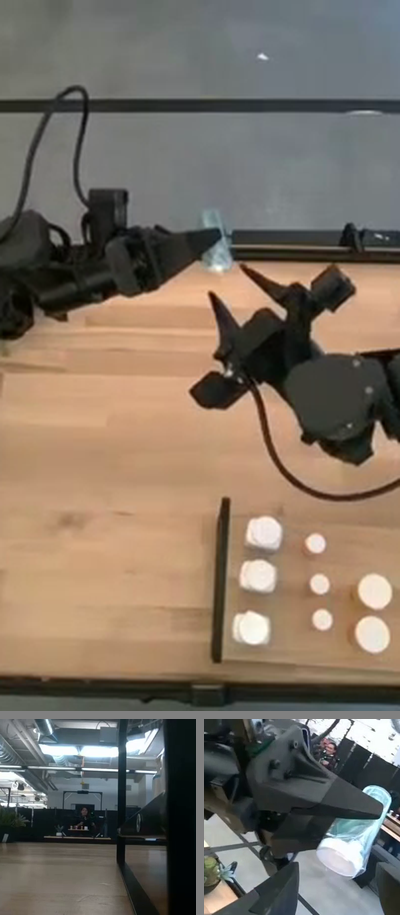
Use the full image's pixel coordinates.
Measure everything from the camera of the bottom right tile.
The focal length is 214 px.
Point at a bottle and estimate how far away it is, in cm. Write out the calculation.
Pixel: (358, 832)
Edges: (334, 820), (375, 836)
Span in pixels = √((375 − 334)² + (836 − 820)²) = 44 px
Physical span ≈ 2.8 cm
Depth = focal length × physical span ÷ span in pixels = 214 × 2.8 ÷ 44 = 13.6 cm
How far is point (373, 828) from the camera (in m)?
0.134
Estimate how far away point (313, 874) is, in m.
2.667
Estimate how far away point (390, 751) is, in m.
4.046
